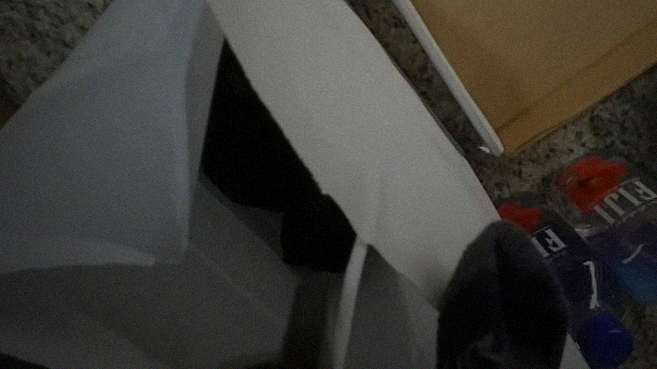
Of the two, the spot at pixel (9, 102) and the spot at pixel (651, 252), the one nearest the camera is the spot at pixel (651, 252).
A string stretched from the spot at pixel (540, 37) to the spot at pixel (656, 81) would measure 107 millimetres.
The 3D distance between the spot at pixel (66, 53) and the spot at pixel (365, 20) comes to 198 millimetres.
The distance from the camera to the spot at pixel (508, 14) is 507 millimetres.
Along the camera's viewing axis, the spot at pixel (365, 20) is 501 millimetres out.
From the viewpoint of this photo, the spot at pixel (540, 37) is 515 millimetres away.
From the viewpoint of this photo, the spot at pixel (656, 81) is 542 millimetres away.
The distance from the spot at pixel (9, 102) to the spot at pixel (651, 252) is 1220 millimetres.
